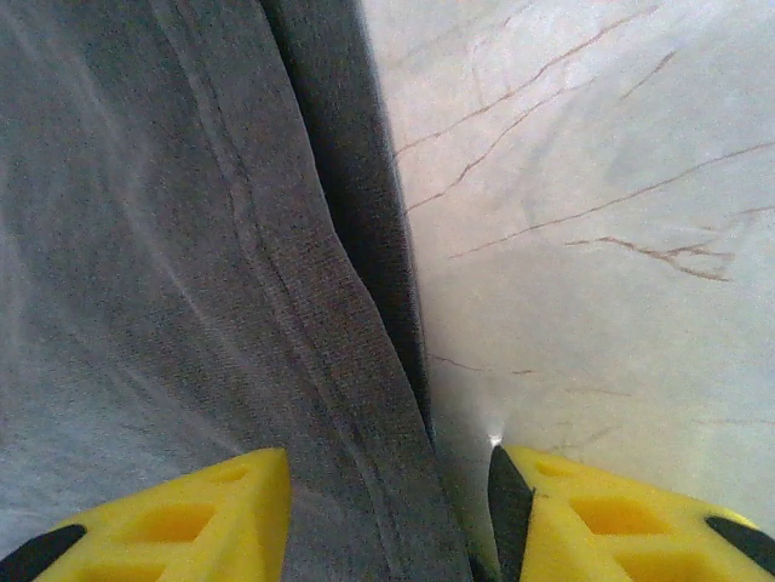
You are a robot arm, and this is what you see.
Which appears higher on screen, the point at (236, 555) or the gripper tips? The gripper tips.
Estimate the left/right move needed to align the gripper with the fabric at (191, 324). Left by 4.9 cm.
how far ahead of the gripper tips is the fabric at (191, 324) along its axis Approx. 3.4 cm.
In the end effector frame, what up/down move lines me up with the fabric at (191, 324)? Up by 1.3 cm.
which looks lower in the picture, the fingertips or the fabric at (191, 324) The fingertips.
